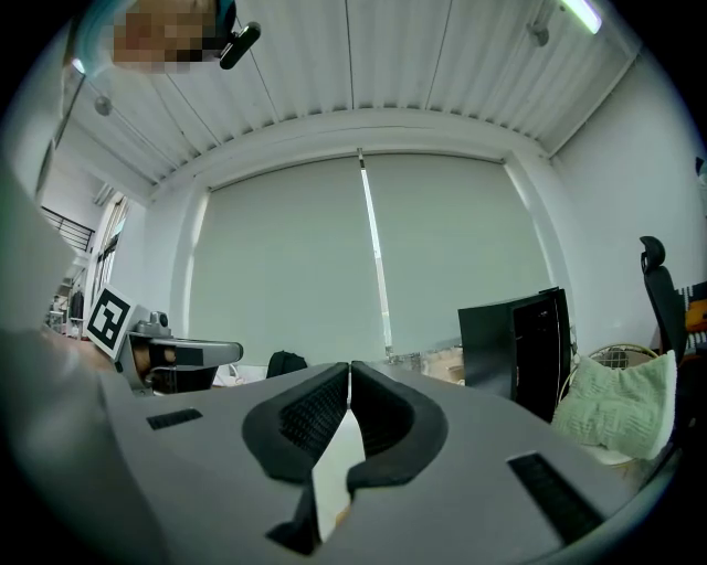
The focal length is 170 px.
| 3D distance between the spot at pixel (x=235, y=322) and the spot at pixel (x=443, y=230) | 1.79 metres |
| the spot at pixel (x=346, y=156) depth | 1.41 metres |
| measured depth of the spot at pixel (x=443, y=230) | 1.20 metres |
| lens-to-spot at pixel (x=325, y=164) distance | 1.41 metres |
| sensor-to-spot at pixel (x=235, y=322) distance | 1.12 metres |
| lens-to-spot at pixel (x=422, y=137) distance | 1.28 metres |
